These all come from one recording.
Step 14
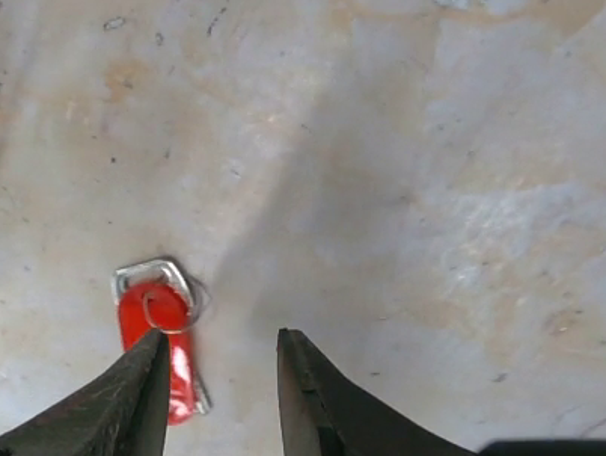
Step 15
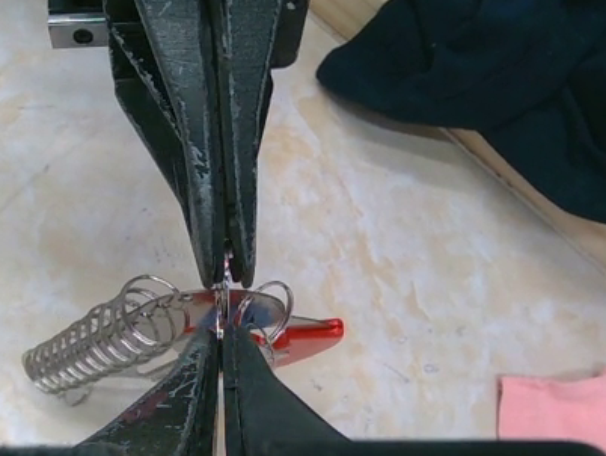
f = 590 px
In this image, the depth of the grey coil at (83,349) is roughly 8.1 inches.
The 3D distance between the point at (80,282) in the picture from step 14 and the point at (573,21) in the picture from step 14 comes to 5.9 inches.
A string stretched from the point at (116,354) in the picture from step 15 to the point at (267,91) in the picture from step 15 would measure 3.9 inches.
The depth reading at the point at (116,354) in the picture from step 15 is 7.5 inches.
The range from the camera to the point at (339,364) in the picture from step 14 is 6.8 inches.
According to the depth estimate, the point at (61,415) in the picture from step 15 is 10.7 inches from the camera.
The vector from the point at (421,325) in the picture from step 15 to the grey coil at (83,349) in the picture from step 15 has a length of 9.2 inches.
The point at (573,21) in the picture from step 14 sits 5.7 inches from the camera.
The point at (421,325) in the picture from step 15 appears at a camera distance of 15.0 inches.
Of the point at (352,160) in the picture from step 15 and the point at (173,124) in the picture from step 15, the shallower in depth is the point at (173,124) in the picture from step 15.
